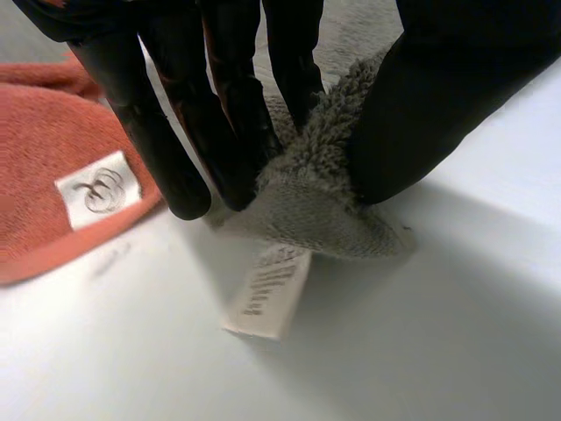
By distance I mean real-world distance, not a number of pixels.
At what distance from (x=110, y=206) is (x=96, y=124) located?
5.3 cm

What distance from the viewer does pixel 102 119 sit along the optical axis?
0.218m

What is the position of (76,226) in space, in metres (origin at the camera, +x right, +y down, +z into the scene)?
(-0.130, 0.008, 0.217)

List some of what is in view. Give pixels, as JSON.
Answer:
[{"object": "white label", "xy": [267, 292]}]

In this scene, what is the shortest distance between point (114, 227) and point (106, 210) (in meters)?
0.012

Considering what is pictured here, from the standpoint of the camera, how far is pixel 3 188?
212mm

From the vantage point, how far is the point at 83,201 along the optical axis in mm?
216

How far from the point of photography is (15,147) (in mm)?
213

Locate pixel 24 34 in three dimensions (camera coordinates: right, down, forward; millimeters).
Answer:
(-430, -299, 571)

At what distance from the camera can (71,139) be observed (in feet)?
0.713

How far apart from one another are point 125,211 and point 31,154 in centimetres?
7.0

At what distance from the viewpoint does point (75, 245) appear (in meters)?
0.221

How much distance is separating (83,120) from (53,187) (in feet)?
0.153

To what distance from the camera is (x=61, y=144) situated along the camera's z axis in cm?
21.7

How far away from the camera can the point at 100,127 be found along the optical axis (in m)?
0.217
